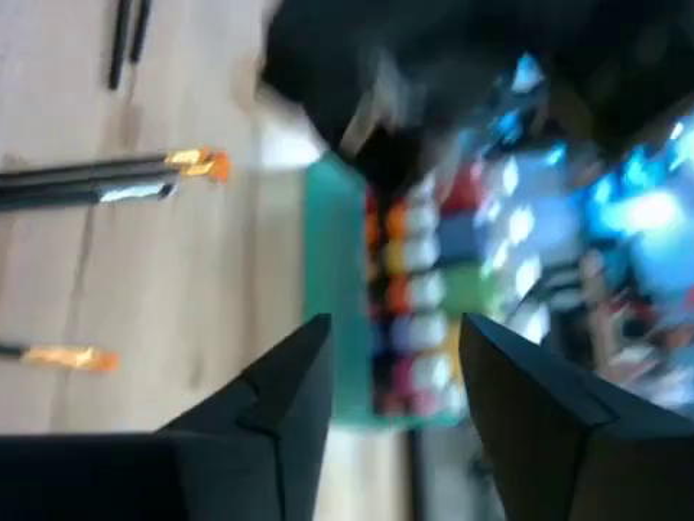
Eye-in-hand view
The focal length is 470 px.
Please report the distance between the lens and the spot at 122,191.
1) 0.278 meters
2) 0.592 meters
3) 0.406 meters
1
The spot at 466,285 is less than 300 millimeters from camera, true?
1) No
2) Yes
1
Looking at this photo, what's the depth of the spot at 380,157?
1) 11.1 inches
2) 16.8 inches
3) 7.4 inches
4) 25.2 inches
3
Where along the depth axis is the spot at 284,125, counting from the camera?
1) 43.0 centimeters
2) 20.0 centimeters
1
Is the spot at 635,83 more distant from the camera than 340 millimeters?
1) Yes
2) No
2
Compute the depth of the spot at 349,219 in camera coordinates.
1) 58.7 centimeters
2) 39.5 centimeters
2
